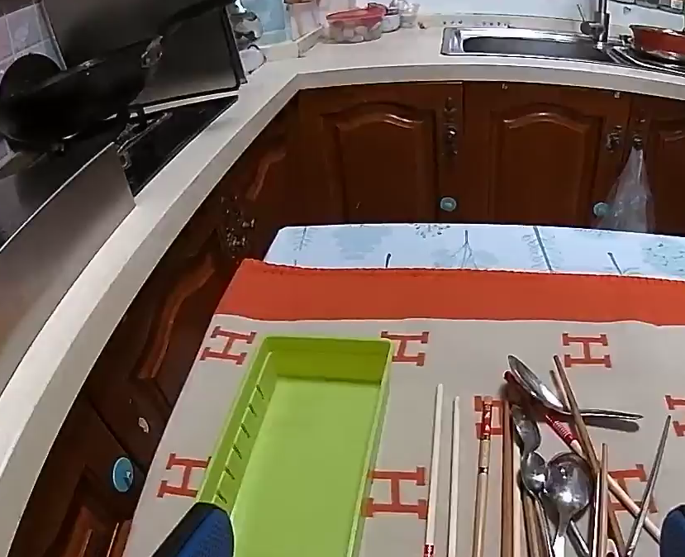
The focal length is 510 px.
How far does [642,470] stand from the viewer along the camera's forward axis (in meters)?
0.32

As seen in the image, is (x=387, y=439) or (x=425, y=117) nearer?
(x=387, y=439)

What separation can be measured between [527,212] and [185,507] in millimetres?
1014

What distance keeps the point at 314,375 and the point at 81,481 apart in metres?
0.26

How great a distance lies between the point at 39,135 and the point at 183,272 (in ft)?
1.26

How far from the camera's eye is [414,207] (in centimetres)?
118.4

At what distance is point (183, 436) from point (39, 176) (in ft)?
1.39

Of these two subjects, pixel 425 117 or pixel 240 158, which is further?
pixel 425 117

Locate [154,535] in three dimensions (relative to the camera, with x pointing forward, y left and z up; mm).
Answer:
(344, 156, -190)

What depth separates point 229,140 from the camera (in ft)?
2.43

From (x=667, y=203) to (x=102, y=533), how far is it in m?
1.26

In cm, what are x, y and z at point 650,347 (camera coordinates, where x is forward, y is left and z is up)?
(42.2, -29.4, -5.9)

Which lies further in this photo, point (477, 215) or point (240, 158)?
point (477, 215)

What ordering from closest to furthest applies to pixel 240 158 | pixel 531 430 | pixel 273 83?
pixel 531 430, pixel 240 158, pixel 273 83

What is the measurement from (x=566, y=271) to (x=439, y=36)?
97.0 cm

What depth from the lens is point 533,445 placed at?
35.8cm

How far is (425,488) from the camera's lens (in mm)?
349

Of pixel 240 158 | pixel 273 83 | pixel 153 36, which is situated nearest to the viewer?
pixel 153 36

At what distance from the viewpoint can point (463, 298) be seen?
514mm

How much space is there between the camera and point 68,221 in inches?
18.72

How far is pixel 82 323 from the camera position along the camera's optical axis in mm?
426

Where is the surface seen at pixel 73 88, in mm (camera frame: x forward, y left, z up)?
(660, 417, 298)

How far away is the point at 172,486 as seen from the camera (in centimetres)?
38.1
